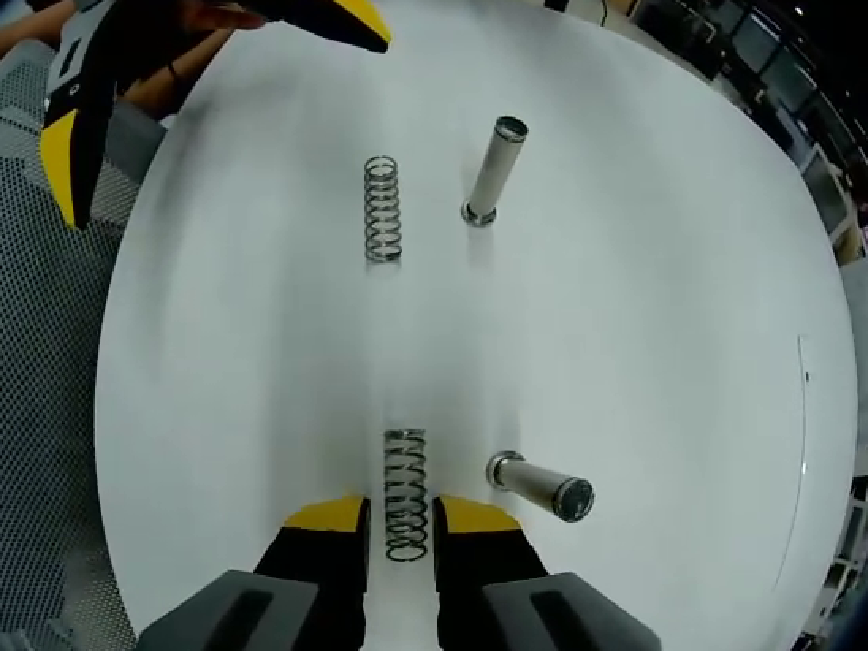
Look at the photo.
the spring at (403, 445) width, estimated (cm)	1.5
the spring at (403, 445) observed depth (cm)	12.5
